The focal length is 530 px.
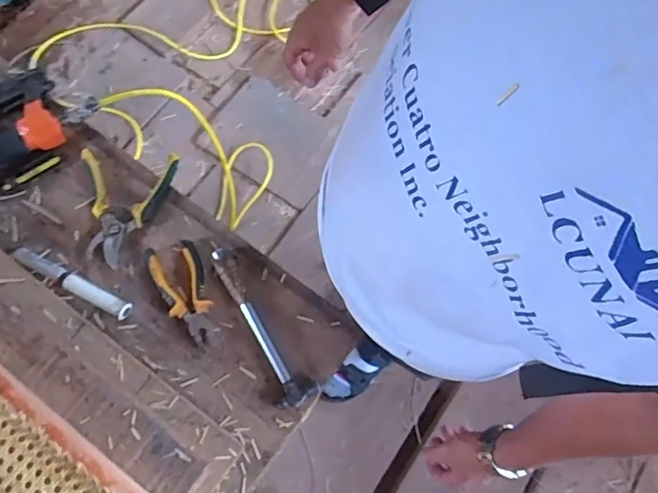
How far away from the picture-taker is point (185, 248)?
0.752 meters

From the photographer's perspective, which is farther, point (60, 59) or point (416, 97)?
point (60, 59)

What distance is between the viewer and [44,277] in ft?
2.431

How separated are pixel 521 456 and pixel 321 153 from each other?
117.6 cm

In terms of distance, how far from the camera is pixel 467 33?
25.9cm

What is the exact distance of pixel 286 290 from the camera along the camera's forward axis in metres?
0.757

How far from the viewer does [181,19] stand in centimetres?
177.6

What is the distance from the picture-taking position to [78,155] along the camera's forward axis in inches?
31.36

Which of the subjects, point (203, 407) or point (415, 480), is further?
point (415, 480)

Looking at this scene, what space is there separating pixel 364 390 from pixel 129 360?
0.779 m

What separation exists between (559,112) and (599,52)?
0.096 ft

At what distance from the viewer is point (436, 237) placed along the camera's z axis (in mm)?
345

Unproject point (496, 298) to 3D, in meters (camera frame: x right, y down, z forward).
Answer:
(0.102, 0.032, 0.325)

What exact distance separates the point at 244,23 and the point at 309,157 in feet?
1.847

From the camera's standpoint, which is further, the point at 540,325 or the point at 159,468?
the point at 159,468

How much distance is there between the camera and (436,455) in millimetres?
703

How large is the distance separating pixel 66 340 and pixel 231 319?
21.2 centimetres

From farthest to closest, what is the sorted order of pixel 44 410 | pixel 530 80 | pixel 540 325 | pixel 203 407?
1. pixel 203 407
2. pixel 44 410
3. pixel 540 325
4. pixel 530 80

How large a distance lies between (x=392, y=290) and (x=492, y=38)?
239 millimetres

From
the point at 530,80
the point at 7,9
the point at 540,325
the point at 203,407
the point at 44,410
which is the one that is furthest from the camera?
the point at 7,9

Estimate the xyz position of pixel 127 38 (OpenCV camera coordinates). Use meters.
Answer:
(-0.667, -0.687, 1.755)

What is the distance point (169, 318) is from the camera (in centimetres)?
73.7

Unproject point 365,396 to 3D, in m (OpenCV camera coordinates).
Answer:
(0.093, 0.384, 1.354)
